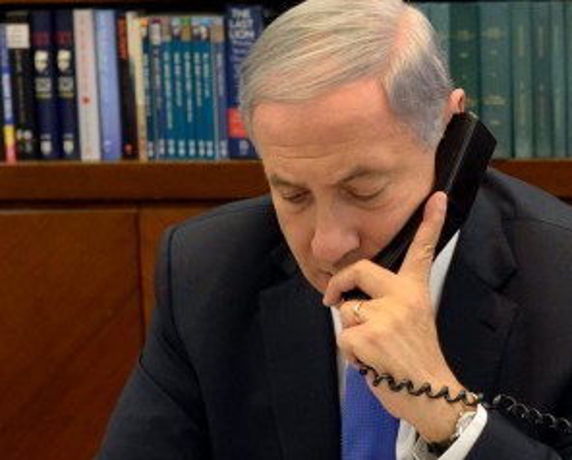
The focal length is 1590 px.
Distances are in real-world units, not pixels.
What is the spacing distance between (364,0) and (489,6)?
1.48 meters

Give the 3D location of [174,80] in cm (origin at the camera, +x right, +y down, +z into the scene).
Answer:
(-23, -30, 328)

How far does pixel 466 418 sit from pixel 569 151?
1.66 meters

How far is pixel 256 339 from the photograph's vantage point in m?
1.93

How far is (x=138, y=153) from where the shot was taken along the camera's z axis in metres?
3.33

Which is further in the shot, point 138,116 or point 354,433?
point 138,116

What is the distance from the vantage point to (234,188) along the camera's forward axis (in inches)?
128

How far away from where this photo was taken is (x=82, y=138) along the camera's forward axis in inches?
131

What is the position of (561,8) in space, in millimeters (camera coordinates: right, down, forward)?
(541, -434, 3141)

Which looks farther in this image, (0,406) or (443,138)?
(0,406)

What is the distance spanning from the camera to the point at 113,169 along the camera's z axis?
10.8ft

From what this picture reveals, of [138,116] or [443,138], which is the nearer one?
[443,138]

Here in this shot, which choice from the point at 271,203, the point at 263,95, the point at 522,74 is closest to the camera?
the point at 263,95

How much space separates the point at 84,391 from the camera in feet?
11.2

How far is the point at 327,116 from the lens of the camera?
1.65 meters

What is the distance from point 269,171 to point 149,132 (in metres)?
1.62

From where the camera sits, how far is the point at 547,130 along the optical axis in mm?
3186

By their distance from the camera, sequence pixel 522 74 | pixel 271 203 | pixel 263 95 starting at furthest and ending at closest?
pixel 522 74 > pixel 271 203 > pixel 263 95

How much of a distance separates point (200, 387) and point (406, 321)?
39 centimetres

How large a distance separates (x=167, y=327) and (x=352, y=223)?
363 millimetres

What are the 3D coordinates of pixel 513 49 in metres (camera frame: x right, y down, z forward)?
(0.45, -0.36, 3.17)

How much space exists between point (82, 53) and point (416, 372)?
187cm

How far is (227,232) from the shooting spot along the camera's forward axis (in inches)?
79.5
